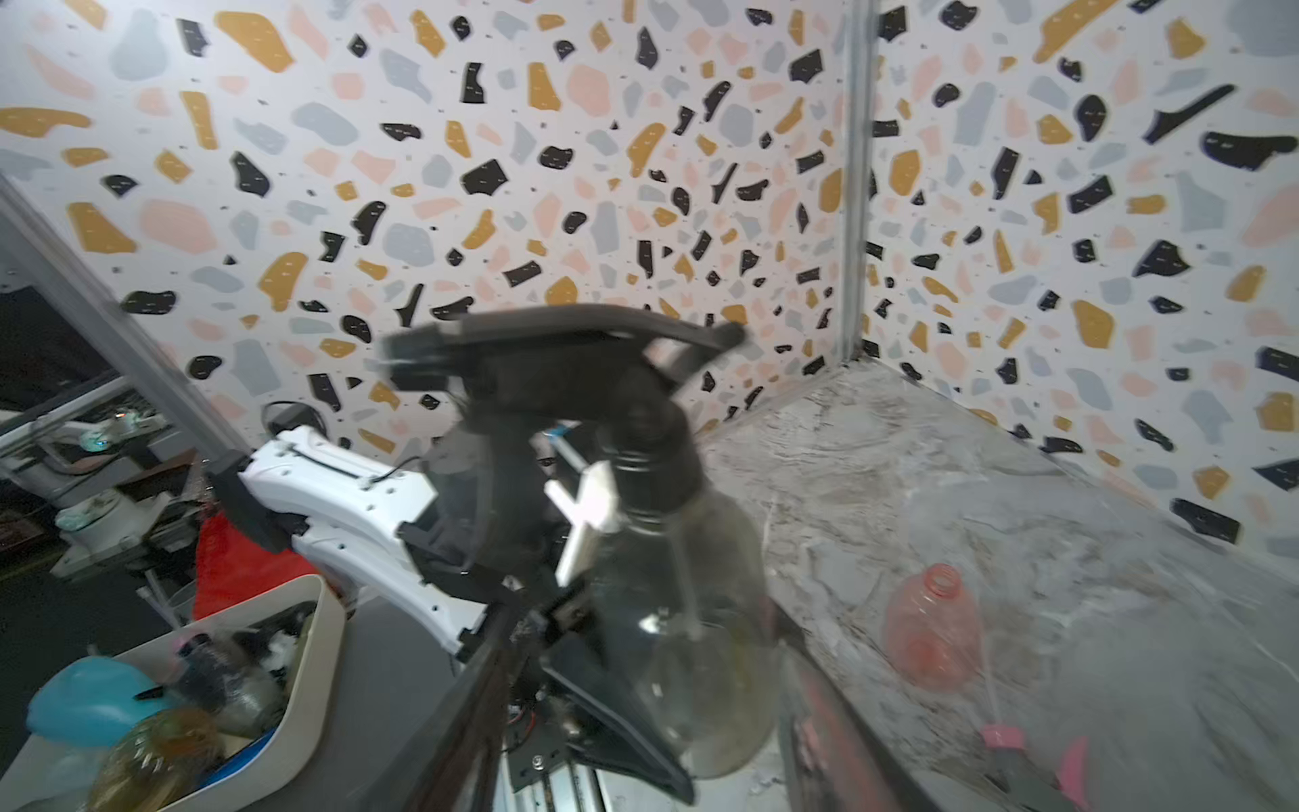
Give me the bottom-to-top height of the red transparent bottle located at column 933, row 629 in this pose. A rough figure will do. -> It stands 13 centimeters high.
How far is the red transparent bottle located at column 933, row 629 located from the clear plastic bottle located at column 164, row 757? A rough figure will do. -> Best guess: 82 centimeters.
